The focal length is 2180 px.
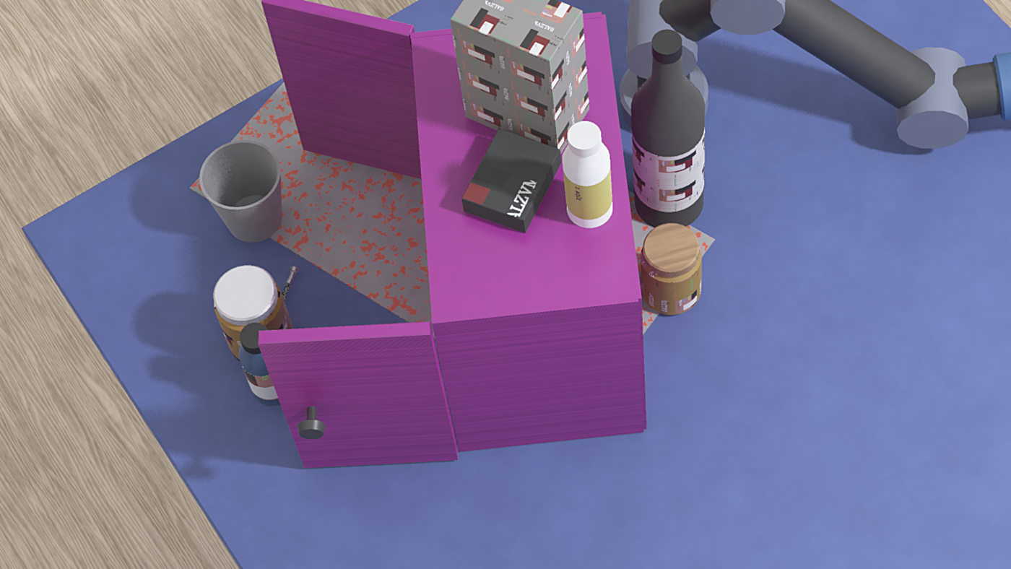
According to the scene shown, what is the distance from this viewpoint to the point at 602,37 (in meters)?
2.166

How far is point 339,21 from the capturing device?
2.203 m

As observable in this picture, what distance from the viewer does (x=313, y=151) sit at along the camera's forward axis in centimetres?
245.8

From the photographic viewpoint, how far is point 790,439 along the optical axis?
2.252m

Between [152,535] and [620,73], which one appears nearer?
[620,73]

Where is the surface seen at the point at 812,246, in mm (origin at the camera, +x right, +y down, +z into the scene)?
(332, -41, 2361)

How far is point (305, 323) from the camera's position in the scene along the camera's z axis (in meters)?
2.360

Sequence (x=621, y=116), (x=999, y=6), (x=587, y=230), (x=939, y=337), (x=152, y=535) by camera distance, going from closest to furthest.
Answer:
(x=587, y=230) < (x=939, y=337) < (x=621, y=116) < (x=152, y=535) < (x=999, y=6)

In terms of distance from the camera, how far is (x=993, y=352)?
89.91 inches

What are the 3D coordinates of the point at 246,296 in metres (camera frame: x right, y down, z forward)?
(-0.268, 0.012, 2.258)

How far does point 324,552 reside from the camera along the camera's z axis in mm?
2229

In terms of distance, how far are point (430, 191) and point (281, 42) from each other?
0.962 ft

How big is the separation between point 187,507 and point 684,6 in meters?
1.336

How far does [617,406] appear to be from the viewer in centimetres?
220.8

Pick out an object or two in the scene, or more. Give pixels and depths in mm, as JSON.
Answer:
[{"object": "cup", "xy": [244, 188], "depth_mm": 2426}, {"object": "box", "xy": [511, 180], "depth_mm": 2063}]

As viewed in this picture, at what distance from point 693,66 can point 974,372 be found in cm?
43.7

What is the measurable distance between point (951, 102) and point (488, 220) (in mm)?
565

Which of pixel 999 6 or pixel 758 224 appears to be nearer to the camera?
pixel 758 224
